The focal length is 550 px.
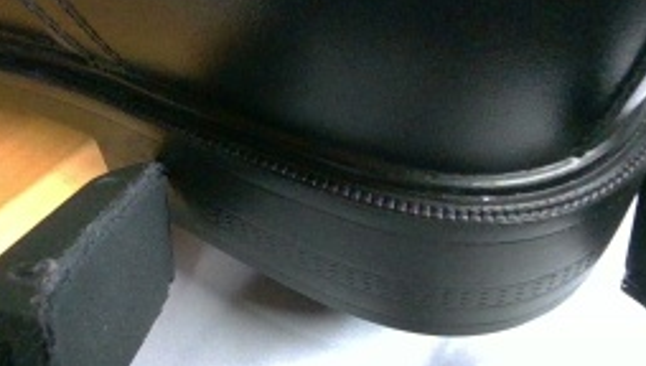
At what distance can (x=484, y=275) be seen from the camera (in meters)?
0.08

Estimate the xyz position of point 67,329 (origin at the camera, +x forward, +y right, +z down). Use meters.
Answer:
(0.067, -0.030, 0.017)

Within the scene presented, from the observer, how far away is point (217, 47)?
7.1 centimetres

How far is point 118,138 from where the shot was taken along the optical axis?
95 millimetres

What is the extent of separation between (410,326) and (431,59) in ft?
0.15

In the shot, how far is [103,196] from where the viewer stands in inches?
3.17

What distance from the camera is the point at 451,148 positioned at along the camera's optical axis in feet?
0.22

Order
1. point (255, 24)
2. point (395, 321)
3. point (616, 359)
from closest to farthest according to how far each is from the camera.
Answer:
1. point (255, 24)
2. point (395, 321)
3. point (616, 359)

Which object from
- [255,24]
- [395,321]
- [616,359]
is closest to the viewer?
[255,24]

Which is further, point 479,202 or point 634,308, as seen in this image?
point 634,308

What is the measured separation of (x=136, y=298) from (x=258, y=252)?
19 millimetres

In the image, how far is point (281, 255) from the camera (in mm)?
87

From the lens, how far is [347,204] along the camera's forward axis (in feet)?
0.24

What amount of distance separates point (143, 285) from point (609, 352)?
0.10m

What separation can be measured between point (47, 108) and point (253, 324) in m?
0.06

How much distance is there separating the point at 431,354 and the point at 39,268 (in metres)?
0.09

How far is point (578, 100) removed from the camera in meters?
0.06

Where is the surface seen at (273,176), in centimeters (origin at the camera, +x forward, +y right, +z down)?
(7.7, -0.7, -0.1)

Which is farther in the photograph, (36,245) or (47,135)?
(47,135)

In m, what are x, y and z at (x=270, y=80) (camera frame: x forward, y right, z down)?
(0.071, -0.007, -0.013)

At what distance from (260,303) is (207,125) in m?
0.06

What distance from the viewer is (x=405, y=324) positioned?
0.09 metres
